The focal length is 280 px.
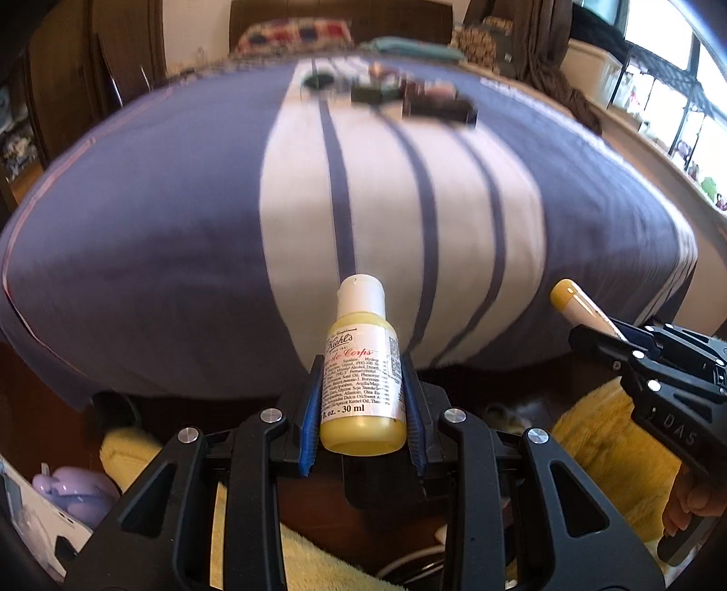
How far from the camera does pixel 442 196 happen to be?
0.16 meters

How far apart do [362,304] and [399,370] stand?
36 mm

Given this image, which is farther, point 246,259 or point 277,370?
point 277,370

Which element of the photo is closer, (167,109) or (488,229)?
(488,229)

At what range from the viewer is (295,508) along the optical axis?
40.0 cm

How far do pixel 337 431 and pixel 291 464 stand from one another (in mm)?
23

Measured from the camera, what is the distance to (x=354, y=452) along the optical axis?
0.09m

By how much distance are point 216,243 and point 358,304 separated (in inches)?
3.75

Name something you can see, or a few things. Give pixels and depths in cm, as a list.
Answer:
- small yellow bottle [361, 364]: 9.4 cm
- tube [573, 303]: 13.2 cm

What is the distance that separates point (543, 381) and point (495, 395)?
0.487 feet

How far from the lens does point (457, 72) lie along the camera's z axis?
739 mm

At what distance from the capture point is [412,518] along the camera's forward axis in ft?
1.30

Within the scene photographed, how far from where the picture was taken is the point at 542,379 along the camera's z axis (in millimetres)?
565

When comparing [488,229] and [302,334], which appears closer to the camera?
[488,229]

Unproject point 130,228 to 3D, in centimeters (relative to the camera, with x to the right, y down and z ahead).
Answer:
(-15.8, -4.3, 13.6)

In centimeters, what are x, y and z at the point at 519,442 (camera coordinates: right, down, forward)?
(4.6, 4.5, 6.6)

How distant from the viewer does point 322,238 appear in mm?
158

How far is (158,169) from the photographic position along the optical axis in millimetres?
165
